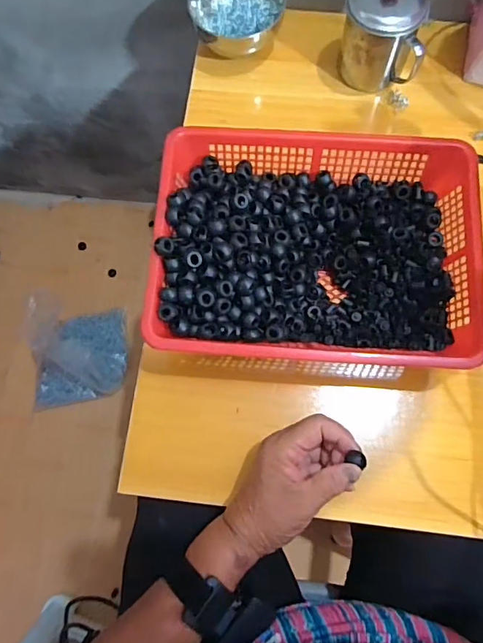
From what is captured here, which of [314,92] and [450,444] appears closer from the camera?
[450,444]

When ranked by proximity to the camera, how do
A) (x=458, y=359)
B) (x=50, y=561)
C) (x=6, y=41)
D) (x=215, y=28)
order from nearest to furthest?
(x=458, y=359)
(x=215, y=28)
(x=6, y=41)
(x=50, y=561)

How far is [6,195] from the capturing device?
1102mm

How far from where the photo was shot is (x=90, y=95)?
0.779 metres

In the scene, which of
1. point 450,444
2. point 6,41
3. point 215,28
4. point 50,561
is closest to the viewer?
point 450,444

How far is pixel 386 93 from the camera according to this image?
0.553 metres

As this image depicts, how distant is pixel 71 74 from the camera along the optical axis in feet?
2.439

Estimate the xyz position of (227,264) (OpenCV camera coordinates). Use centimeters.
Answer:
(-1.2, -5.2, 41.5)

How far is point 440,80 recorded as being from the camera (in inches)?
21.39

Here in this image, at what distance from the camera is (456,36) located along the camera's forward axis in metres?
0.564

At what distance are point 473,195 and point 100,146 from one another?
2.400 ft

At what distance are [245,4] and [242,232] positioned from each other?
311 mm

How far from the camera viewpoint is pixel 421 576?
42.3 centimetres

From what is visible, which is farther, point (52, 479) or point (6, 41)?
point (52, 479)

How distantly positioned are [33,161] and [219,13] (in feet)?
2.086

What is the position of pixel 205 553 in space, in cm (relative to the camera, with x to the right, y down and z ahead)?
(-2.8, 18.3, 35.8)

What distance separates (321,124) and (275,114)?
6.1 centimetres

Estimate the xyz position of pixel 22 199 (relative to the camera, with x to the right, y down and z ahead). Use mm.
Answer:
(-523, -292, 1099)

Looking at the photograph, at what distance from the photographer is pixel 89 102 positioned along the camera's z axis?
794mm

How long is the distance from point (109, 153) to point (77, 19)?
30.2 centimetres

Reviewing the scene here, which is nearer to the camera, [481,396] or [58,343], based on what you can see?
[481,396]

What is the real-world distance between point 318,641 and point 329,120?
546 millimetres

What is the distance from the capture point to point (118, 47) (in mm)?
690
